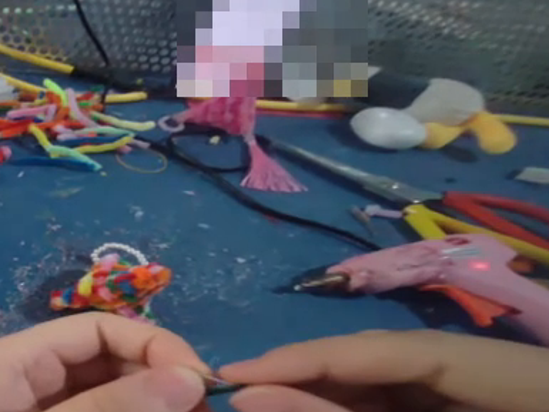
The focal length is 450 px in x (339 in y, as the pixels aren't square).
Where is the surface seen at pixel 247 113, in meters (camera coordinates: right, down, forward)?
(-0.021, -0.101, 0.463)

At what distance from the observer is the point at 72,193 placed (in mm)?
319

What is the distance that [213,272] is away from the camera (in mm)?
308

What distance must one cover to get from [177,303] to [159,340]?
129 mm

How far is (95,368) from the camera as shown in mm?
150

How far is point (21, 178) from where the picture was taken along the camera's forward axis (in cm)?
30.9

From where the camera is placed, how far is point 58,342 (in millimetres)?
130

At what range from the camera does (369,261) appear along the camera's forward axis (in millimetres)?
338

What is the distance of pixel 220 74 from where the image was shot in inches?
21.53

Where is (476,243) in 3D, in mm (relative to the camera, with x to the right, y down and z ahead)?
(104, 35, 387)

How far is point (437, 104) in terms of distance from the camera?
561mm

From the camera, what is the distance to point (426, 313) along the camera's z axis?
358 millimetres

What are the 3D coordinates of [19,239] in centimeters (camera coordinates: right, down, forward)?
(-12.9, 1.7, 25.7)
